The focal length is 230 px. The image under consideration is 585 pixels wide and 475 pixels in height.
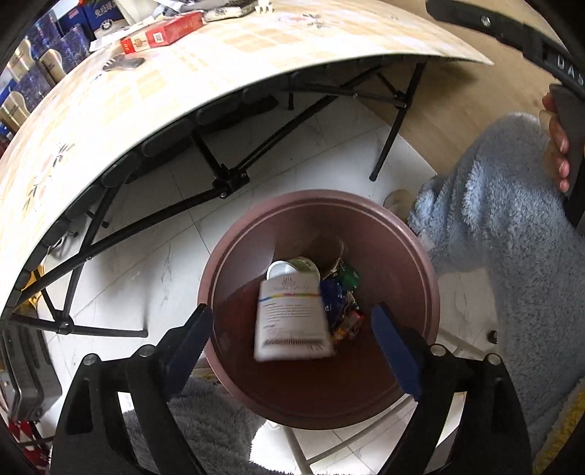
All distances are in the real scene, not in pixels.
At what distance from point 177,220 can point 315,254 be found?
445 mm

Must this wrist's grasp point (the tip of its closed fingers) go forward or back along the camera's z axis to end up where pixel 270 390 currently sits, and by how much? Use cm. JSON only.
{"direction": "forward", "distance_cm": 8.1}

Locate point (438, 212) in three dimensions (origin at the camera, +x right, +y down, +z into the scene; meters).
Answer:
(0.228, -0.048, 0.291)

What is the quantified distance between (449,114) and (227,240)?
72.5 centimetres

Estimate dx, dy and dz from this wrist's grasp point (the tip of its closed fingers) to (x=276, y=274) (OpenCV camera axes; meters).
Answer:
(-0.022, 0.015, 0.226)

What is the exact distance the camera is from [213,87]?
0.094 meters

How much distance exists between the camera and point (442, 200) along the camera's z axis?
282 mm

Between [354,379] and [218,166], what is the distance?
0.339m

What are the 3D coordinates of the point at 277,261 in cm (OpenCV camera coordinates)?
(-2.2, 3.0, 36.7)

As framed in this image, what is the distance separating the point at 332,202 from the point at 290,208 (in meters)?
0.048

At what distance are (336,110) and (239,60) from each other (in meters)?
0.790

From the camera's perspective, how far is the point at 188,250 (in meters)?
0.577

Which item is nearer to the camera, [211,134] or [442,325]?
[442,325]

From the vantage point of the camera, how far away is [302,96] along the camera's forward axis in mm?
777

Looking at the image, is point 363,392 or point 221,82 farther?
point 363,392

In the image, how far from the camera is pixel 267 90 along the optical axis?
0.342 feet

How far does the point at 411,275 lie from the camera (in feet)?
0.803

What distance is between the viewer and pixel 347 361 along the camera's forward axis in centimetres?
30.3

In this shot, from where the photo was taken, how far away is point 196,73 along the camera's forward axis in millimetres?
101

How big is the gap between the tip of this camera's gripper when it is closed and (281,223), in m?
0.156

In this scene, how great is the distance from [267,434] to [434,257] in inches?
22.72

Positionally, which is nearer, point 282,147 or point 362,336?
point 362,336

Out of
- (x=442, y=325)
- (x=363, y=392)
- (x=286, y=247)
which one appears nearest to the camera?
(x=363, y=392)

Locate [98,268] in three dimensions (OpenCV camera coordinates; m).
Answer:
(-0.651, 0.085, 0.550)

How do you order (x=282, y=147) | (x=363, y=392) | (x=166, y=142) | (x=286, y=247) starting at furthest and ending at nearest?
(x=282, y=147), (x=286, y=247), (x=363, y=392), (x=166, y=142)

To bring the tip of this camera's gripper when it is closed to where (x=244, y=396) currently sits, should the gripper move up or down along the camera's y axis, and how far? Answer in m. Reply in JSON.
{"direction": "down", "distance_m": 0.110}

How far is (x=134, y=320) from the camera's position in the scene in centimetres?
50.6
